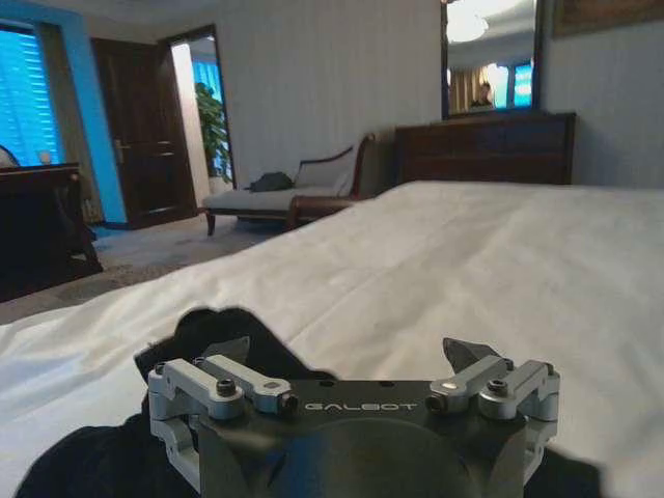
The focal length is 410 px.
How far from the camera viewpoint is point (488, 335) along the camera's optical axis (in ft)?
1.34

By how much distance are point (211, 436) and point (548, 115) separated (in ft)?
9.44

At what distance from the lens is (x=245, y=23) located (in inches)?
154.57

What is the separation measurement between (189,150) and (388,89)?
2656mm

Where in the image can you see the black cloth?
(87, 461)

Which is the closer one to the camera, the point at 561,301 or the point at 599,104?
the point at 561,301

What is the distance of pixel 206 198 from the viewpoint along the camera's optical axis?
3.87 metres

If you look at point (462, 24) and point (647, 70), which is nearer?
point (647, 70)

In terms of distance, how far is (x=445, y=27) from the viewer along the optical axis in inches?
119.02

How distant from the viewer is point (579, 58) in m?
2.69

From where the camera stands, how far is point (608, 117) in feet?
8.84

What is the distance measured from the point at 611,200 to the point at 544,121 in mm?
1763

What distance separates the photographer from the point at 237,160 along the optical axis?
14.559 feet

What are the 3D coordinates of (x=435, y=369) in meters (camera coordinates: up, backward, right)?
(-0.106, -0.366, 0.098)

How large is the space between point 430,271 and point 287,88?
12.134 ft

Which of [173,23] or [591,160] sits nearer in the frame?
[591,160]

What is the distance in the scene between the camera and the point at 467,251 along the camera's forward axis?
669 millimetres

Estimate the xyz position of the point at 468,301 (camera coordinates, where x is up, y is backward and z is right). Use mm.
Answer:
(-59, -485, 169)
